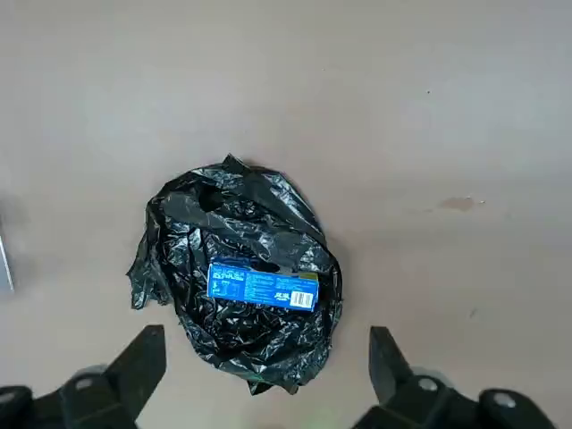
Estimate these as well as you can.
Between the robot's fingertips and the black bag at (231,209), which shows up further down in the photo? the robot's fingertips
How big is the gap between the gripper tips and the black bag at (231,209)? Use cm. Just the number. 36.4
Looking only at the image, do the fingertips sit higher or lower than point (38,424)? higher
